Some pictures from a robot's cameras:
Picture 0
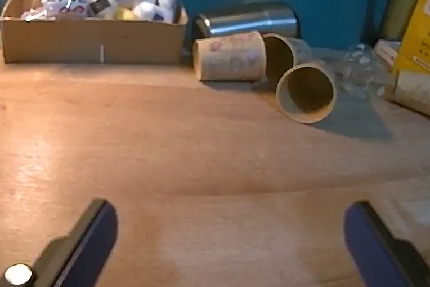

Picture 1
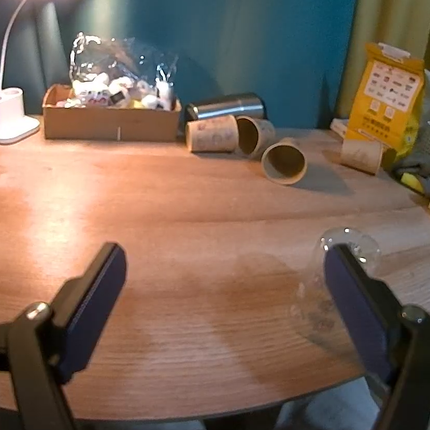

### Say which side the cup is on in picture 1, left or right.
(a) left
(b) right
(b)

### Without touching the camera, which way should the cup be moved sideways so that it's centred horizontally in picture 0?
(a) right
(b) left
(b)

